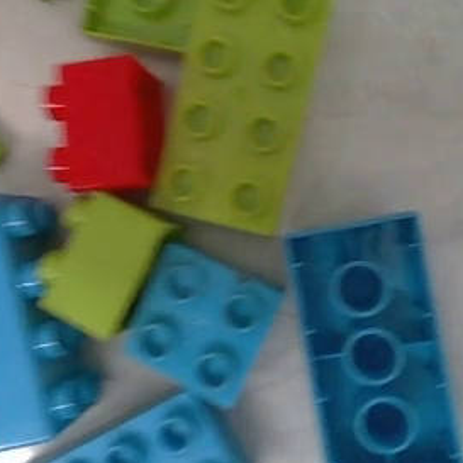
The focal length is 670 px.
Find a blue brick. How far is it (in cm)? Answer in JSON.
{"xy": [34, 384], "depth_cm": 16.3}
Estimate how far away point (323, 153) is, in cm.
17.8
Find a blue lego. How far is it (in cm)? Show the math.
Location: (380, 389)
Edge pixels: (310, 372), (442, 348)
Span in the image = √((442 − 310)² + (372 − 348)²) = 134 px
Physical span ≈ 3.0 cm
Depth = focal length × physical span ÷ span in the image = 670 × 3.0 ÷ 134 = 15.0 cm
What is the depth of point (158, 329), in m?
0.168
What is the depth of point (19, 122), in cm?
19.8
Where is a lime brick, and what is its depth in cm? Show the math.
Location: (260, 24)
Edge pixels: (182, 80), (306, 110)
Span in the image = √((306 − 182)² + (110 − 80)²) = 128 px
Physical span ≈ 3.1 cm
Depth = focal length × physical span ÷ span in the image = 670 × 3.1 ÷ 128 = 16.2 cm
